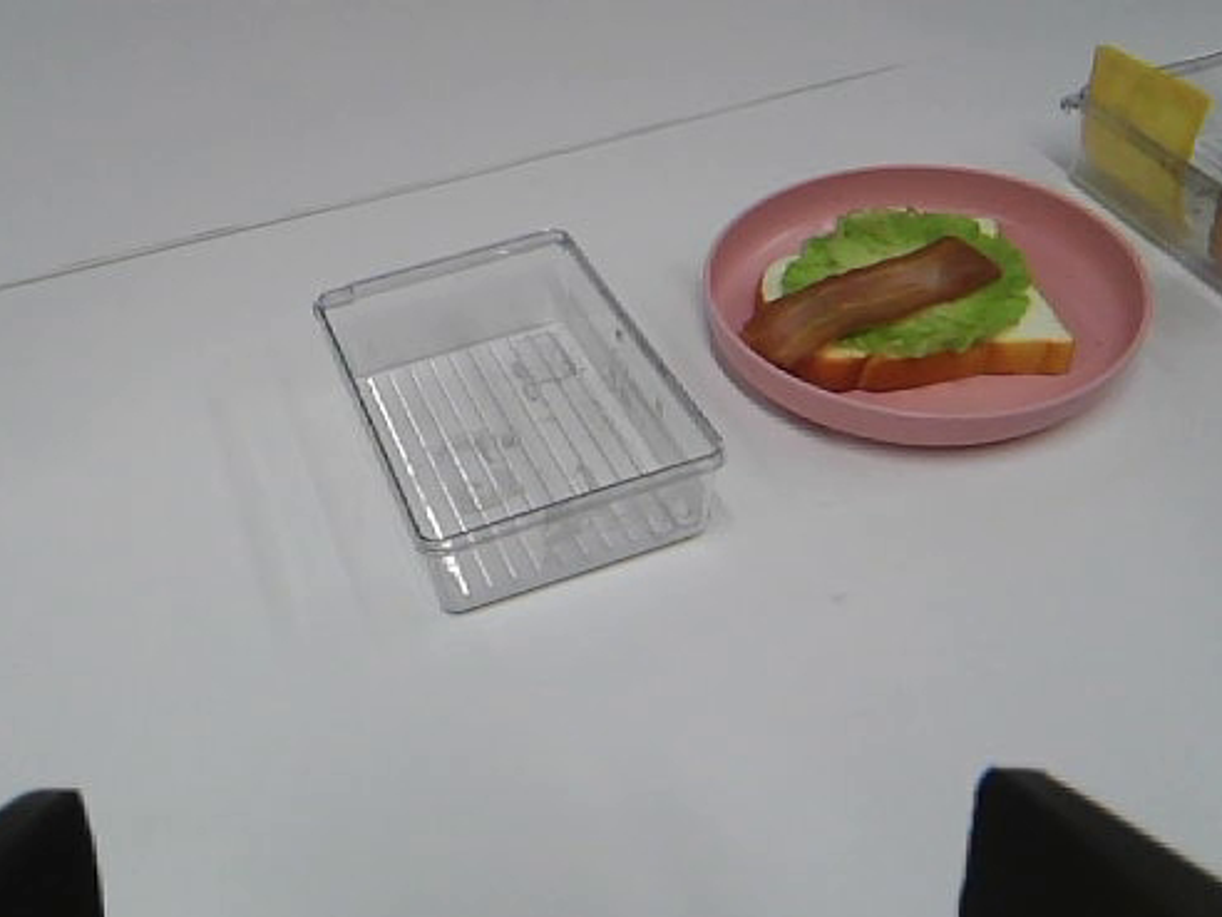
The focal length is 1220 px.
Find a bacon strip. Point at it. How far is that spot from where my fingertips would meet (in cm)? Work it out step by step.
Where the fingertips would meet: pixel (523, 864), depth ≈ 12.1 cm
Bacon strip: pixel (873, 296), depth ≈ 59.1 cm
Ahead = object depth - fingertip depth = 59.1 - 12.1 = 47.0 cm
Right of the fingertips ≈ 16.8 cm
Down from the fingertips ≈ -15.0 cm
Total distance = sqrt(ahead^2 + right^2 + down^2) = sqrt(47.0^2 + 16.8^2 + (-15.0)^2) = 52.1 cm
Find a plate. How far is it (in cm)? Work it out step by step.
Pixel: (1089, 272)
Edge pixels: (709, 306), (1151, 306)
Size in pixels = 1151 - 709 = 442 px
Actual size ≈ 20.5 cm
Depth = focal length * actual size / size in pixels = 1220 * 20.5 / 442 = 56.6 cm
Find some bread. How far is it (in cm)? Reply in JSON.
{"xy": [1039, 346], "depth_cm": 57.7}
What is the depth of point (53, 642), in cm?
51.9
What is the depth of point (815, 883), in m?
0.42
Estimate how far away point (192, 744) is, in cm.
47.7
